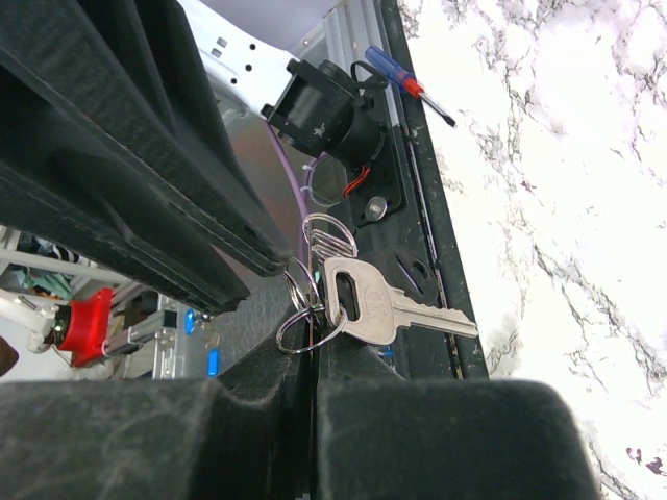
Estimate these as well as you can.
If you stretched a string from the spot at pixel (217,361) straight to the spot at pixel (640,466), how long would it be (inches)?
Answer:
approx. 20.3 in
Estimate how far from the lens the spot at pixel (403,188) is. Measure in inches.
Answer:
approx. 17.8 in
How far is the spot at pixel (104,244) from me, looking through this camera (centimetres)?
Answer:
approx. 8.2 cm
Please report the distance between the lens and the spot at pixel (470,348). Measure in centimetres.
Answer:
approx. 36.1 cm
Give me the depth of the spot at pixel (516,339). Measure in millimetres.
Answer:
approx. 332 mm
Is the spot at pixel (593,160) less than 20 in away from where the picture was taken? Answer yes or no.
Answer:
yes
